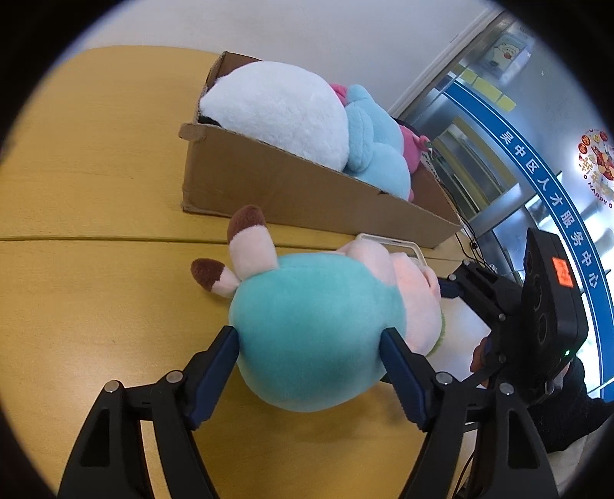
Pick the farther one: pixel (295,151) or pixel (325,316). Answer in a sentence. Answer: Of pixel (295,151) and pixel (325,316), the one with the larger depth is pixel (295,151).
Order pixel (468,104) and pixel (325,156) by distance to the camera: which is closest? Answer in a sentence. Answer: In the comparison between pixel (468,104) and pixel (325,156), the closer to the camera is pixel (325,156).
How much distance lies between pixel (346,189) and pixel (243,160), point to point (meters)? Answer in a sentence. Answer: In the real scene, pixel (346,189) and pixel (243,160) are separated by 0.092 m, point to point.
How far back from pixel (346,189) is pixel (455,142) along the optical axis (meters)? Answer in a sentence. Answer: The depth gap between pixel (346,189) and the farther pixel (455,142) is 0.577 m.
